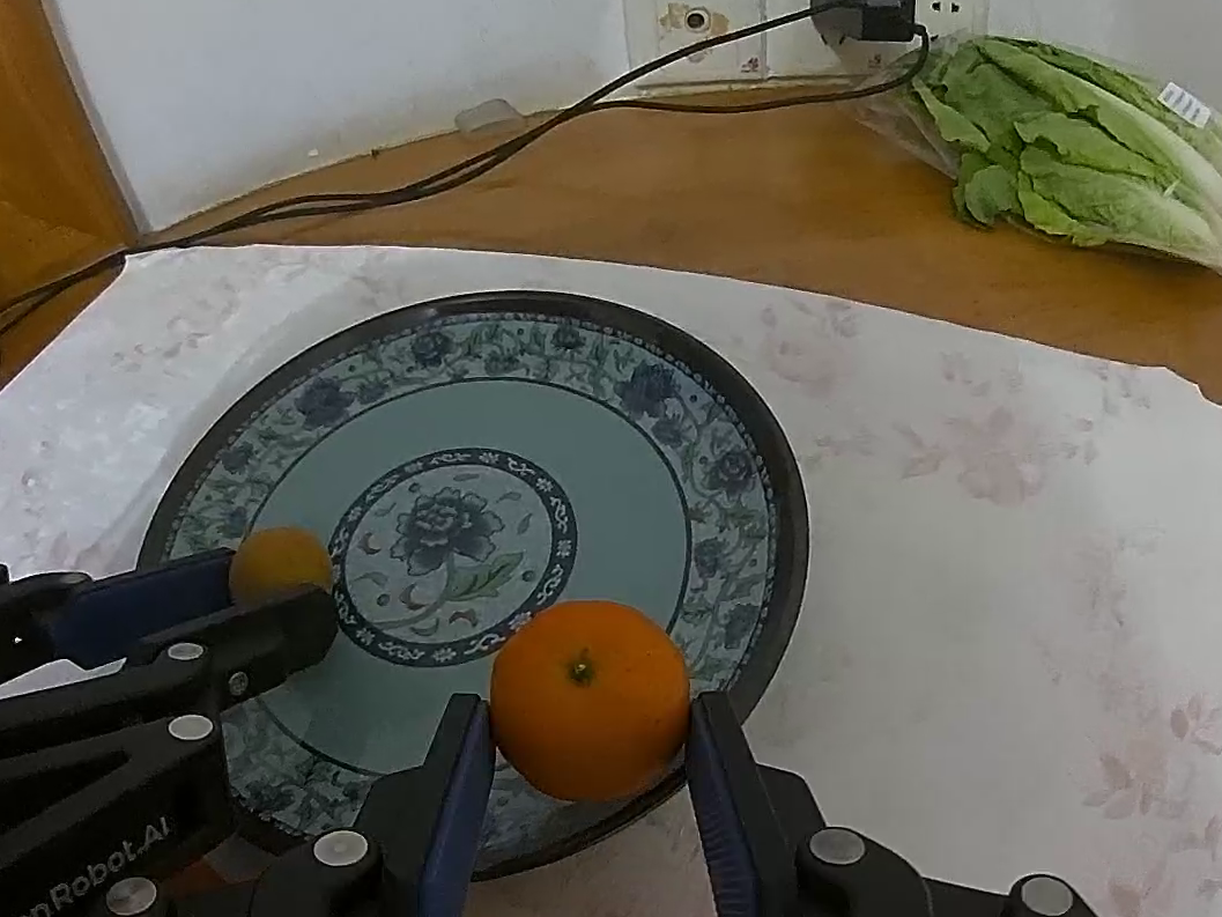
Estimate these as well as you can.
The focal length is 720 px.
Please work out how wide the bright orange is.

About 3.3 cm.

I want to know how far the bright orange is from the camera.

I'd estimate 10.8 cm.

